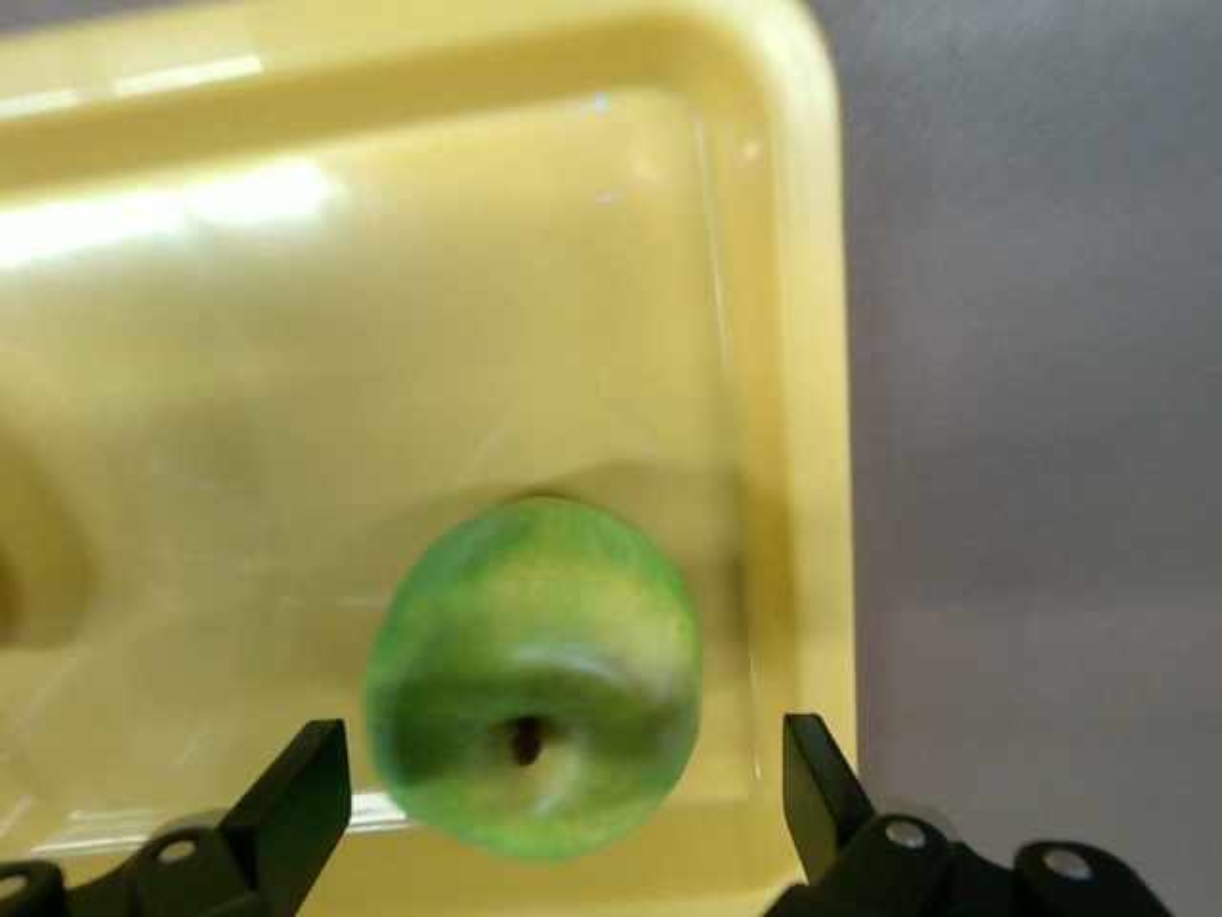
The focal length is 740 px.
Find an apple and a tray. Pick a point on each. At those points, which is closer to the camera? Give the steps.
Apple: at (531, 698), depth ~ 14.7 cm
Tray: at (382, 287), depth ~ 18.3 cm
Compare the depths: 14.7 < 18.3
Closer to the camera: apple
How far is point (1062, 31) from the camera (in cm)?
16.0
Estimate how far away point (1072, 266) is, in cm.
17.9
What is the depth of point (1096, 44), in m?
0.161
